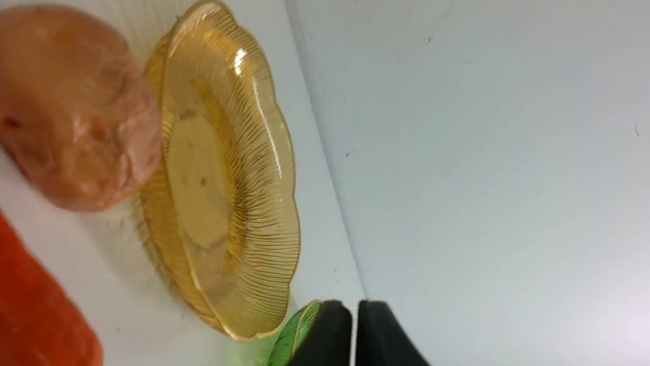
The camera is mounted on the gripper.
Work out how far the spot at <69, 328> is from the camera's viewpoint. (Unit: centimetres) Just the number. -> 23.8
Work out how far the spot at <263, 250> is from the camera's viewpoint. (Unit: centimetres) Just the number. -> 48.8
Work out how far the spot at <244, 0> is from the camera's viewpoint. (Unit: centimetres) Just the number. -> 57.9
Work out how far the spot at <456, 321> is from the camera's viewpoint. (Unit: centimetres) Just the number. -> 95.3
